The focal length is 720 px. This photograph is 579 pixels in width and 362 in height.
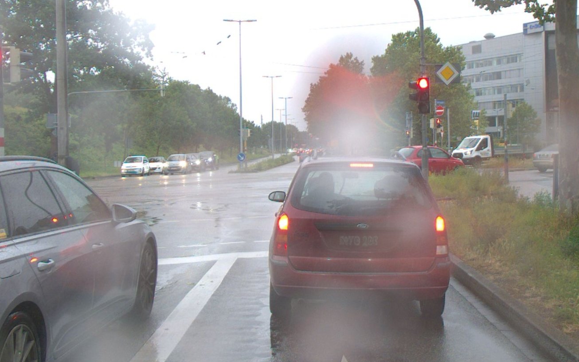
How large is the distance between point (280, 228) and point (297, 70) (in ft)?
4.25

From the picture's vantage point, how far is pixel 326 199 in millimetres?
6150

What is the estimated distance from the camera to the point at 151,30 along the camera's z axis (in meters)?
65.4

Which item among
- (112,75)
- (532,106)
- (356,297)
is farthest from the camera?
(112,75)

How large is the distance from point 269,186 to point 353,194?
0.73 metres

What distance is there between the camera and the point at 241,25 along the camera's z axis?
167ft

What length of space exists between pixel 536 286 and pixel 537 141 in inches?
57.7

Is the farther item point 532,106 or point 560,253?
point 560,253

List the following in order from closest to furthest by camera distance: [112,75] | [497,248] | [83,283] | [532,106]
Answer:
[83,283] < [532,106] < [497,248] < [112,75]

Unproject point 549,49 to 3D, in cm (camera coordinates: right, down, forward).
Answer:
(257, -125, 693)

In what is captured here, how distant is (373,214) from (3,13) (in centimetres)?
6298

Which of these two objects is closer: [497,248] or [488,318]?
[488,318]

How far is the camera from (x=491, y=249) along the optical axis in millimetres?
9435

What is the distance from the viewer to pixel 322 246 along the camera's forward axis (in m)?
6.08

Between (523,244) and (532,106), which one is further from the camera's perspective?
(523,244)

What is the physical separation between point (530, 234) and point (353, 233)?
12.0ft

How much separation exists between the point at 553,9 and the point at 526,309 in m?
2.79

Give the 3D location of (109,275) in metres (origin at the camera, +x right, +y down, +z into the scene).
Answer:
(-1.29, 0.64, 5.25)

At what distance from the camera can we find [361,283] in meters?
6.03

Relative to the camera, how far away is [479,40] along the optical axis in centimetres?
712

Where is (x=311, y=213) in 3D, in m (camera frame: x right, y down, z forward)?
(0.19, 0.26, 6.09)

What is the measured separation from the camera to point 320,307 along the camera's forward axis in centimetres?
604

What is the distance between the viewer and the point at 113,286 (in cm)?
550
